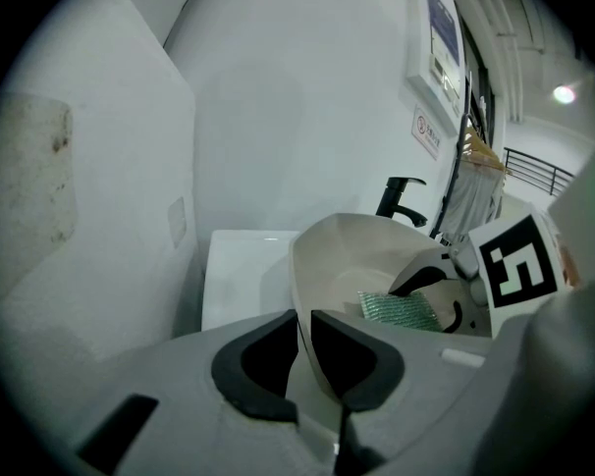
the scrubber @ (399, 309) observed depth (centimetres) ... 15.5
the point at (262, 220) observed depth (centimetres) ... 30.8
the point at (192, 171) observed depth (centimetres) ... 21.5
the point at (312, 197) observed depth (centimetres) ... 32.8
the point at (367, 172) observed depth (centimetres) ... 35.4
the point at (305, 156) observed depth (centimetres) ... 28.4
